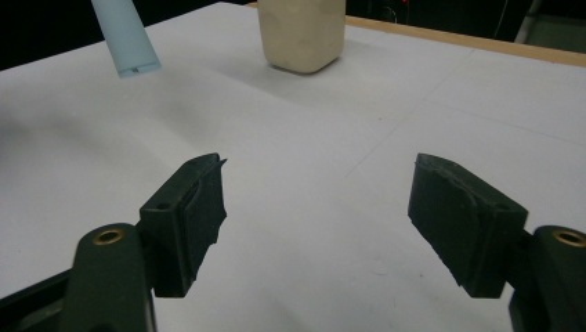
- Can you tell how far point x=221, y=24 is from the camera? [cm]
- Approximately 52.0 centimeters.
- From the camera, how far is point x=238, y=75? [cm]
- 36.3 centimeters from the camera.
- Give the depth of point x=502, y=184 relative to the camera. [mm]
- Its depth is about 203 millimeters.
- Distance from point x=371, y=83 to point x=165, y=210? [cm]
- They're about 29.6 centimeters apart.
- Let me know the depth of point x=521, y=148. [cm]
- Somewhere near 22.8 centimeters.
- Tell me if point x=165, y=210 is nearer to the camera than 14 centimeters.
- yes
